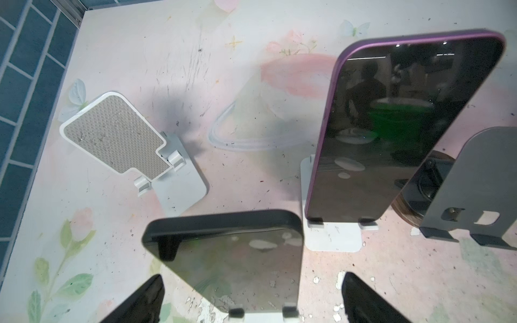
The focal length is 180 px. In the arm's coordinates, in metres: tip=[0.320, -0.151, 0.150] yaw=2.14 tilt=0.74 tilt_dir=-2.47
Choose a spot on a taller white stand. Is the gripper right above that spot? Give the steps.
Taller white stand: pixel (333, 240)
Where the gripper would land: (253, 275)
Error right in the picture ≈ 0.083 m
Error up in the picture ≈ 0.007 m
Picture right, in the arm's axes = (cos(yaw), sin(yaw)) = (cos(2.14), sin(2.14)) = (-0.539, 0.842)
Picture up, in the arm's axes = (-sin(yaw), cos(yaw)) = (-0.842, -0.539)
Move = error right × picture right + error up × picture up = 0.083 × (-0.539, 0.842) + 0.007 × (-0.842, -0.539) = (-0.051, 0.066) m
Target = tip + move = (0.320, -0.151) + (-0.051, 0.066) = (0.269, -0.085) m
Distance to move = √((-0.051)² + 0.066²) = 0.083 m
Lined up (within 0.02 m)? 0.083 ≥ 0.02, so no
